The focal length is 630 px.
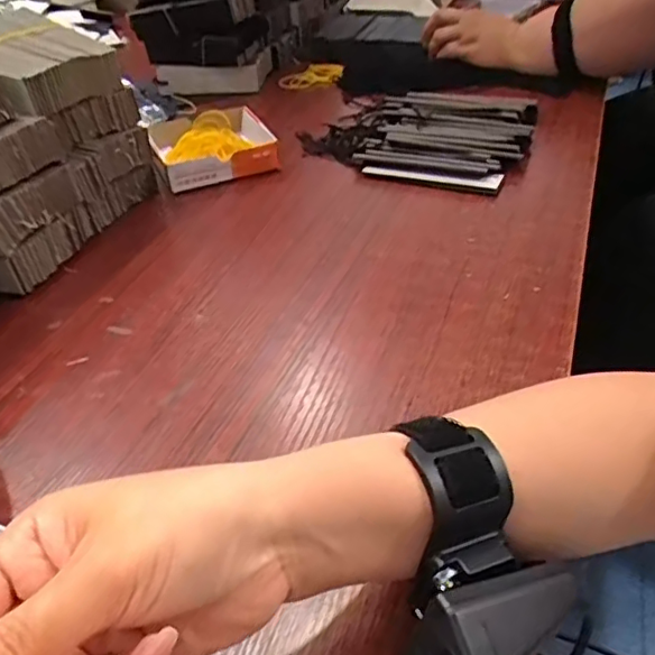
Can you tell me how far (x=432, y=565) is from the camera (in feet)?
0.757

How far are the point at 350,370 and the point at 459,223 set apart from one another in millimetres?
201

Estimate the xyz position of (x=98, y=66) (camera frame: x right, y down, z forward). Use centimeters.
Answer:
(-18.1, -20.6, 50.1)

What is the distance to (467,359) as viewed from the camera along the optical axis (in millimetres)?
395

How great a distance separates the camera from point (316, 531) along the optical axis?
207 mm

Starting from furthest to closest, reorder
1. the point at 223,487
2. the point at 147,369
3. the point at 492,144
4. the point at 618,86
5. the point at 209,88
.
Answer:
the point at 618,86
the point at 209,88
the point at 492,144
the point at 147,369
the point at 223,487

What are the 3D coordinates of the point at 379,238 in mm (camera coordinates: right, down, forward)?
(42, -73, 516)

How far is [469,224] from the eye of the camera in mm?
526

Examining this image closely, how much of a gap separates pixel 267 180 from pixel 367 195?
0.341 feet

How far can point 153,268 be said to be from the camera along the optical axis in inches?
20.00

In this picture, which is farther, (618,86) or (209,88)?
(618,86)

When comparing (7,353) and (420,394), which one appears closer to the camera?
(420,394)

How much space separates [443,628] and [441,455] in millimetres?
57

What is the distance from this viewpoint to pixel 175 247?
0.537 metres

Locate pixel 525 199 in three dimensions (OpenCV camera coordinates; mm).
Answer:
(172, -112, 550)

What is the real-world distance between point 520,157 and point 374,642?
19.10 inches

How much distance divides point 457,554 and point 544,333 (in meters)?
0.218

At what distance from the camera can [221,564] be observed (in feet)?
0.602

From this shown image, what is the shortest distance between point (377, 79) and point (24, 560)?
33.29 inches

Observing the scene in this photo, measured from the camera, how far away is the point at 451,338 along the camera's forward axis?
415 mm

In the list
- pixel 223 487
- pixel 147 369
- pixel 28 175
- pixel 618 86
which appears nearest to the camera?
pixel 223 487

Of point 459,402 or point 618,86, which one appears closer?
point 459,402

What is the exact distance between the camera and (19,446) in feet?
1.184
